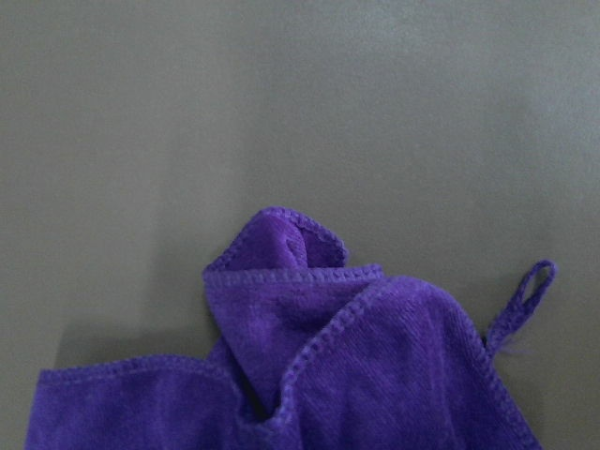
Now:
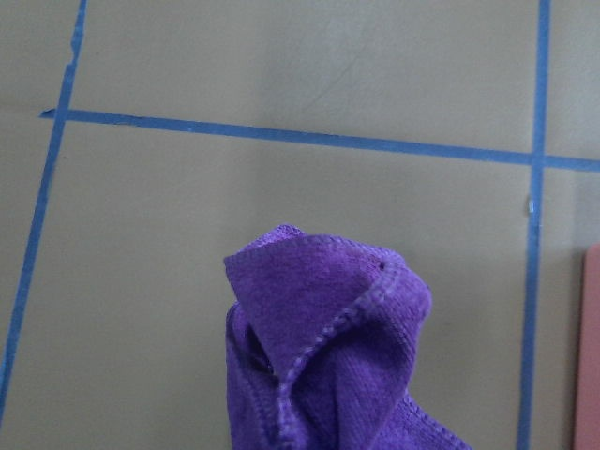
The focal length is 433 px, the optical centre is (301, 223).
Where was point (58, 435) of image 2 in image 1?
out of view
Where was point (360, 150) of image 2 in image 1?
out of view
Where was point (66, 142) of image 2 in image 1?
out of view
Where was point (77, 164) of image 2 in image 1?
out of view
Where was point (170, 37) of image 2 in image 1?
out of view
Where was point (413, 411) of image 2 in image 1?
moved
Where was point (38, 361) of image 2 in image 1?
out of view
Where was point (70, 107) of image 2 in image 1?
out of view
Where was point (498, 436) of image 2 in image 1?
out of view
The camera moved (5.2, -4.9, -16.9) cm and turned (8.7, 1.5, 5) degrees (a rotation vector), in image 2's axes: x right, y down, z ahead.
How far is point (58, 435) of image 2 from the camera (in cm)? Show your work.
In image 1: out of view, so can't triangulate
Depth ≈ 33.3 cm
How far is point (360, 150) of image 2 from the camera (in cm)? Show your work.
In image 1: out of view, so can't triangulate
Depth ≈ 35.9 cm
